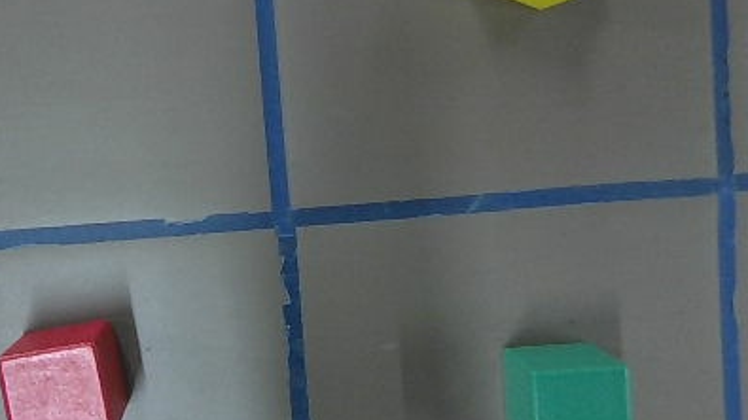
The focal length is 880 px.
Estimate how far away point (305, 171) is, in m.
0.47
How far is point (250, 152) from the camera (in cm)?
46.6
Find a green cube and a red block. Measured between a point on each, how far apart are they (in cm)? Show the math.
Green cube: at (569, 390), depth ≈ 43.1 cm
Red block: at (63, 381), depth ≈ 41.8 cm
Gap in the image plane ≈ 24.5 cm
Depth gap = 43.1 - 41.8 = 1.3 cm
Straight-line distance = √(gap in the image plane² + depth gap²) = √(24.5² + 1.3²) = 24.5 cm
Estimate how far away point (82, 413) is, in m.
0.42
